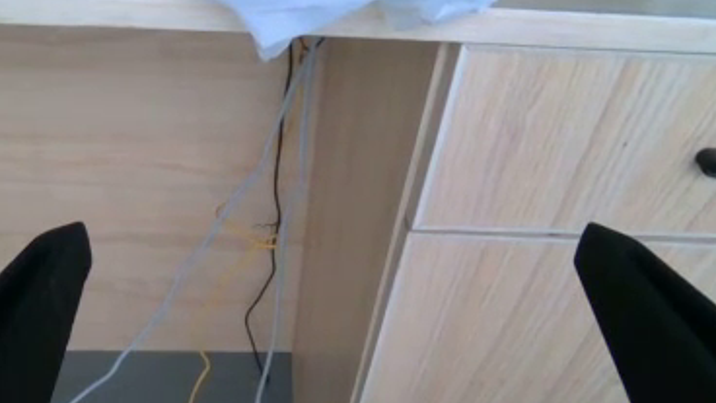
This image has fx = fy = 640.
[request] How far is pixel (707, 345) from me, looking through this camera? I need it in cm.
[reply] Approx. 10.1 centimeters
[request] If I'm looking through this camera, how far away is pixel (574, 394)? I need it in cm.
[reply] Approx. 56.5 centimeters
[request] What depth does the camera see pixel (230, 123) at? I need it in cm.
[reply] Approx. 91.2 centimeters
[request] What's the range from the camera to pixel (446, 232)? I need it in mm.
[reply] Approx. 415 millimeters
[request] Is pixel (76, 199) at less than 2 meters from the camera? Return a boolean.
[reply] True
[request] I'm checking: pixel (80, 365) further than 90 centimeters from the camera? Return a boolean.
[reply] True
